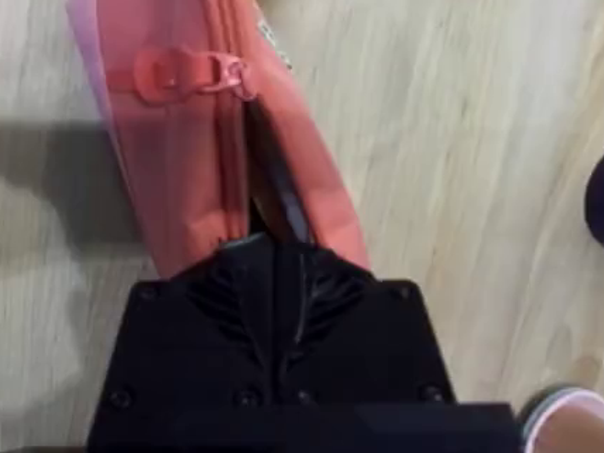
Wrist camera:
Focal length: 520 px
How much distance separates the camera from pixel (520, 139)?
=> ~332 millimeters
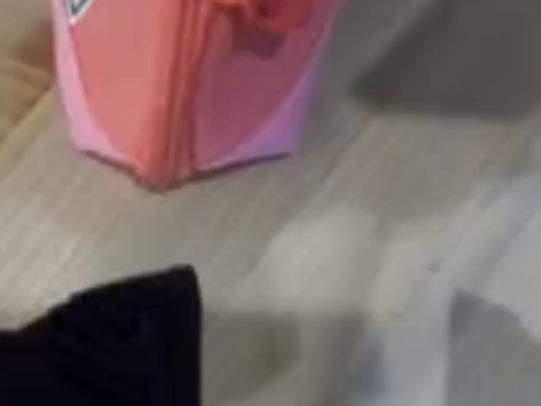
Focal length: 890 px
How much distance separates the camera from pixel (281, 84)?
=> ~271 millimeters
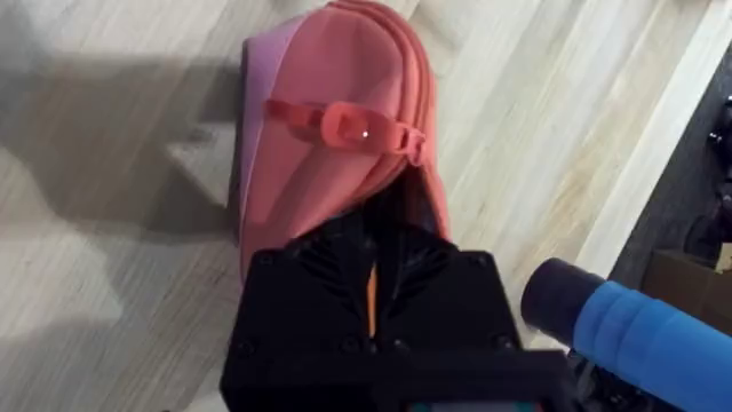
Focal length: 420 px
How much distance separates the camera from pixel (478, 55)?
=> ~300 millimeters
